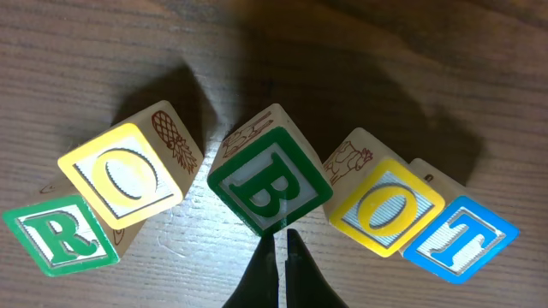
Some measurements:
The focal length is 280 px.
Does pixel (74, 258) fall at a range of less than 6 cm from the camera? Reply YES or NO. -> NO
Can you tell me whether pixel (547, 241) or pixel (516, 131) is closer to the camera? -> pixel (516, 131)
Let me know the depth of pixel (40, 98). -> approx. 10.6 cm
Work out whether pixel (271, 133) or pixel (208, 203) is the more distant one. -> pixel (208, 203)
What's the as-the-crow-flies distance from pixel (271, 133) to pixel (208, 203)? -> approx. 5.9 cm
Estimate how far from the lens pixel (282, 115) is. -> approx. 9.0 cm
